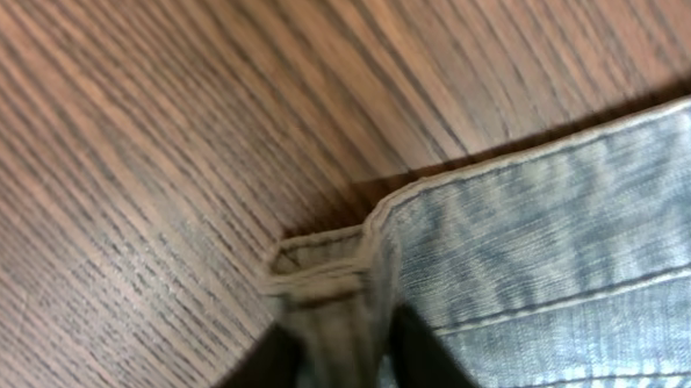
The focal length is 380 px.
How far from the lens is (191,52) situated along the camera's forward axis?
0.089 meters

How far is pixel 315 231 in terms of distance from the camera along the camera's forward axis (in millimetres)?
99

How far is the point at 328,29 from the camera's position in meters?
0.088

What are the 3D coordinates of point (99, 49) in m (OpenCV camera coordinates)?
(-0.057, -0.034, 0.088)

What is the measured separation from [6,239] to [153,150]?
0.148ft

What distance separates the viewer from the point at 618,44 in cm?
9.1

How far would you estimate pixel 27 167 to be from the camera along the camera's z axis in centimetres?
9.3

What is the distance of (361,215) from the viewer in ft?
0.322

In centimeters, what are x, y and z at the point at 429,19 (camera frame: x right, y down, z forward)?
(2.0, -4.1, 8.8)

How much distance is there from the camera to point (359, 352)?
75 mm

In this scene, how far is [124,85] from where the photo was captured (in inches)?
3.53

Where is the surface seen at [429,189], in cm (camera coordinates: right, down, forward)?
(2.1, -0.1, 9.5)

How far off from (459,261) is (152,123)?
0.274 ft

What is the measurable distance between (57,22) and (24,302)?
0.072 meters

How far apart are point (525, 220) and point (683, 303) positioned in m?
0.051

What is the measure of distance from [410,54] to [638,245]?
0.253 feet

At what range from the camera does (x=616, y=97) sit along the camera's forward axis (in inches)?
3.67

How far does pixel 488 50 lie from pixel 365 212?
50mm
